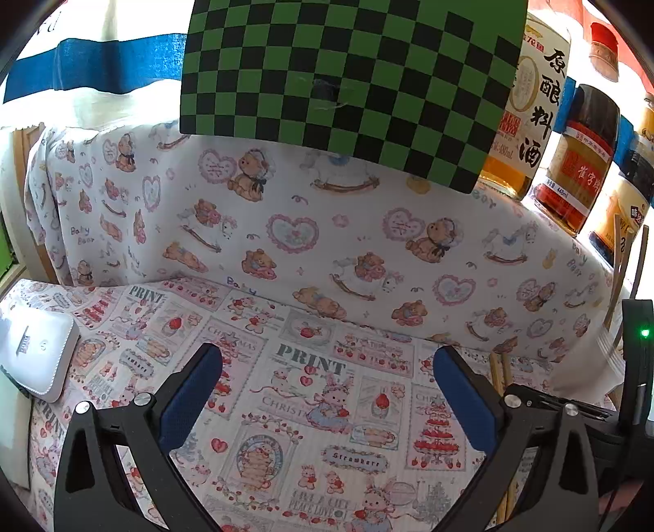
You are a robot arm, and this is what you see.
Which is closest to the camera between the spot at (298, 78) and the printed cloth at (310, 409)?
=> the spot at (298, 78)
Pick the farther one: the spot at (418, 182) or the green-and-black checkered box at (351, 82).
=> the spot at (418, 182)
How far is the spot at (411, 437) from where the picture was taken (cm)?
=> 14.4 centimeters
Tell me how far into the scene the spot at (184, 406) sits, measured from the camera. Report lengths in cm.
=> 6.7 centimeters
